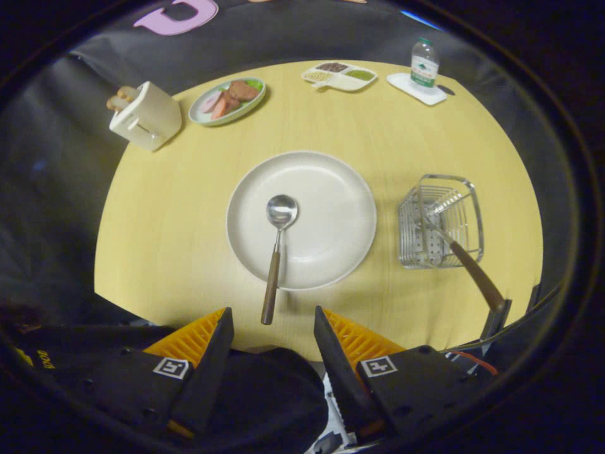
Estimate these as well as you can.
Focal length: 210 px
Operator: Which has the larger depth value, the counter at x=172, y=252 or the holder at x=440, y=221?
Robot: counter
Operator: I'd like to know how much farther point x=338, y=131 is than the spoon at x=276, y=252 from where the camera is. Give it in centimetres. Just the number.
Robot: 7.5
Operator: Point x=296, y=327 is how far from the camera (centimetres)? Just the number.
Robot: 25.4
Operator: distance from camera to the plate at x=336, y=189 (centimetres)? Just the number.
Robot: 29.4
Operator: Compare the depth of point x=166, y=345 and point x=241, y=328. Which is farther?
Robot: point x=241, y=328
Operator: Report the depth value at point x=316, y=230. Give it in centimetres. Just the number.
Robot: 28.6
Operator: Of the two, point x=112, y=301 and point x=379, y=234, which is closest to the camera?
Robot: point x=379, y=234
